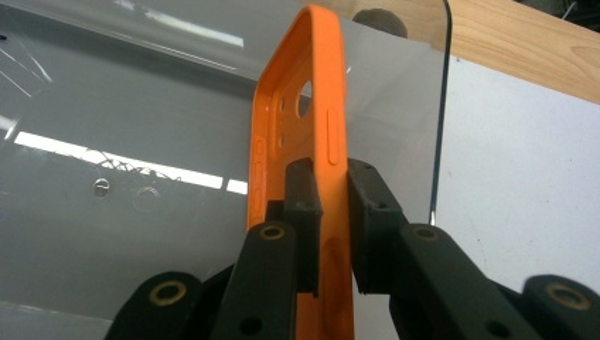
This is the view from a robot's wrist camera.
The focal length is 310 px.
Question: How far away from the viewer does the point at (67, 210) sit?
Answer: 14.7 centimeters

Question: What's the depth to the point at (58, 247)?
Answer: 14.2 centimeters

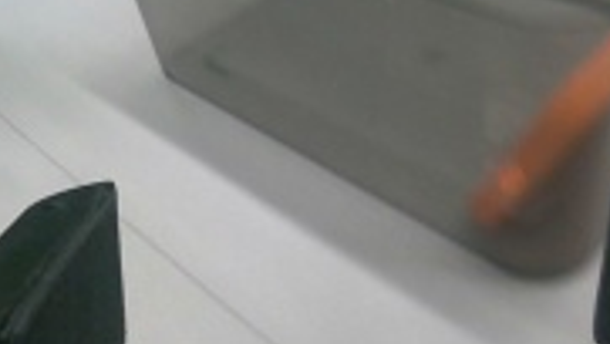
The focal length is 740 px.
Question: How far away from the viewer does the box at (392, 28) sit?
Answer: 20.8 centimeters

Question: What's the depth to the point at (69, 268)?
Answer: 7.9 centimeters

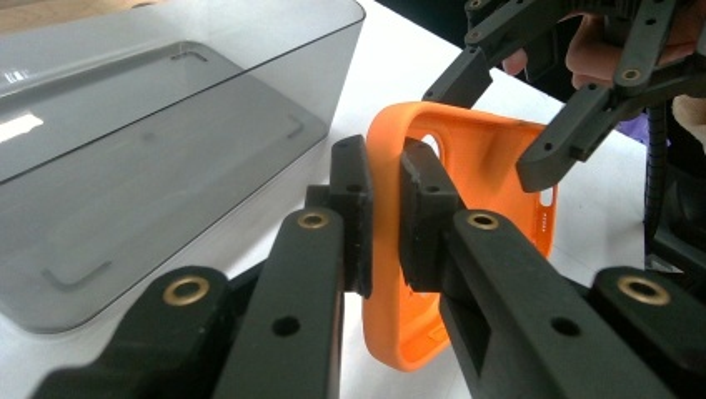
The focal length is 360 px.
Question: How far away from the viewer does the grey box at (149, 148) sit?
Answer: 13.2 centimeters

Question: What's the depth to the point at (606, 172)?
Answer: 38.4 centimeters

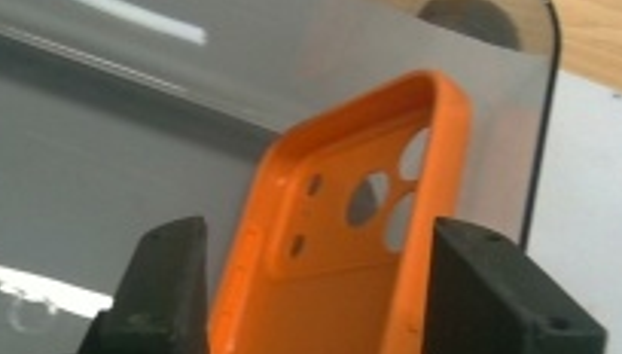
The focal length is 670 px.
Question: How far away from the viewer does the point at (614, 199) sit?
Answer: 24.6 centimeters

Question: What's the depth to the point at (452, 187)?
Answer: 14.8 centimeters

